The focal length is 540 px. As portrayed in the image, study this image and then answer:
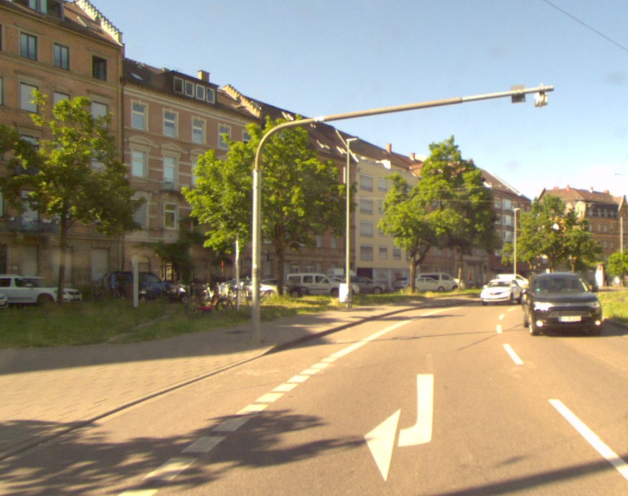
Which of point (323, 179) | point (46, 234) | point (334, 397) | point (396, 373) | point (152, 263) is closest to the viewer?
point (334, 397)

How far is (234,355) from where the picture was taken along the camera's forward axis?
12510 millimetres

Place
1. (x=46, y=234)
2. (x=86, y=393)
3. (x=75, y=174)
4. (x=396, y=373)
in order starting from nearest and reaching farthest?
(x=86, y=393) → (x=396, y=373) → (x=75, y=174) → (x=46, y=234)

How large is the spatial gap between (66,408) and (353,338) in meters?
9.63

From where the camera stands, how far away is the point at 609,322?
1638cm

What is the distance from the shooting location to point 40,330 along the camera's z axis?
56.2 feet

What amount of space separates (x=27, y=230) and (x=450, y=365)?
34.5 metres

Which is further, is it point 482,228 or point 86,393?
point 482,228

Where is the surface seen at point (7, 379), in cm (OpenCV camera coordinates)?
(-485, 218, 954)

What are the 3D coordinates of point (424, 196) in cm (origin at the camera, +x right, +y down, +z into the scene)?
(888, -400, 4157)

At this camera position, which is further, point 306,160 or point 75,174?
point 306,160

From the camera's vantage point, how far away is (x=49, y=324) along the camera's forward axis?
62.4 feet

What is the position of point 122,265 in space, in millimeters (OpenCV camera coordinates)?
(-13489, 1428, 42125)

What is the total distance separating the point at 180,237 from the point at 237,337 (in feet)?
104

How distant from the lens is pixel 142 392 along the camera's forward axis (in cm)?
863

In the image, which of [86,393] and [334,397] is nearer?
[334,397]

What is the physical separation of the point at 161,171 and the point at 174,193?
1.91m

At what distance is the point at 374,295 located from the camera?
1529 inches

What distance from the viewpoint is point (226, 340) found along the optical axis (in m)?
14.7

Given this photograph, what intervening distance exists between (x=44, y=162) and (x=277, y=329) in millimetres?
13160

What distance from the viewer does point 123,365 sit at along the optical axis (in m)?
10.9

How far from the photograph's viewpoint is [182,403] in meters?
8.05

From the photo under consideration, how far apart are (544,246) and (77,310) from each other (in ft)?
156
